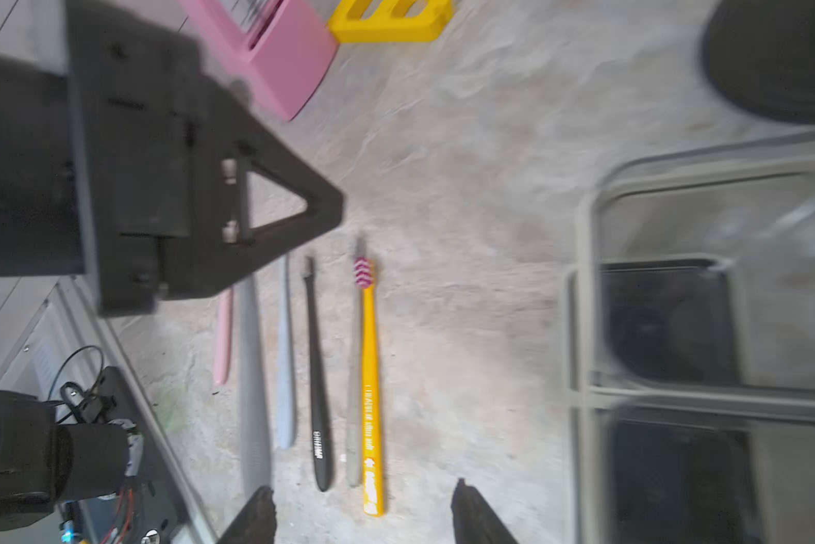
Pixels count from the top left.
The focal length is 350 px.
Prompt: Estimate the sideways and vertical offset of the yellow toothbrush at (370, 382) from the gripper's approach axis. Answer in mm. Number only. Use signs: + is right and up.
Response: (3, -82)

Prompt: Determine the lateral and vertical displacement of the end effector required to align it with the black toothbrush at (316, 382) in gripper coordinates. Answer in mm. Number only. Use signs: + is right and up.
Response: (-41, -95)

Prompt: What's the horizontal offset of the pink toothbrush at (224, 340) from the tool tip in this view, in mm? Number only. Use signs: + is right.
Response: -142

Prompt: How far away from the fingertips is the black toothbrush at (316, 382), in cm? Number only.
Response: 19.6

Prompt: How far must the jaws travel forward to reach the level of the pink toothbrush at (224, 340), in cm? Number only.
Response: 23.1

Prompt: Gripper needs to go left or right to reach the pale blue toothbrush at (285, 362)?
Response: left

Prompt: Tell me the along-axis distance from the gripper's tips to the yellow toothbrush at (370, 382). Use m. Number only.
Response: 0.150

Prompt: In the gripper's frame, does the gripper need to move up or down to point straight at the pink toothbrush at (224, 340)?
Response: down

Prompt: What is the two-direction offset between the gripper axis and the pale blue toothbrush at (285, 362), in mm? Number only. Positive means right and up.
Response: (-73, -95)

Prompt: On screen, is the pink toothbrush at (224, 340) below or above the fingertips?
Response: above

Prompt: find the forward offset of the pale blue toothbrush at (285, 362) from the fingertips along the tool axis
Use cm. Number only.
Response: 19.4

